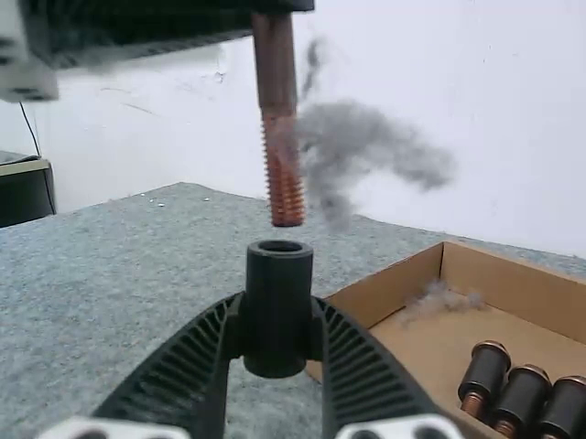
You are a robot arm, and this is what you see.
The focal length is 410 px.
please estimate depth for the spot at pixel (394,16)
Report lengths in inches.
Answer:
18.2 inches
How far off is the sleeve @ (279,293) from the spot at pixel (504,418)? Report lengths in inches.
Answer:
6.1 inches
If I'm looking through this camera, how far away is the sleeve @ (279,293)? Report lengths in inches.
Answer:
4.4 inches
Farther one, the spot at pixel (533,31) or the spot at pixel (143,335)?
Answer:
the spot at pixel (533,31)
How far is the spot at pixel (194,115) from me, looking through this camera? Report lengths in inches.
Answer:
28.4 inches
Estimate how far the spot at pixel (394,16) lies from the spot at pixel (194,115) in the physical scene. Report lengths in inches.
Answer:
15.4 inches
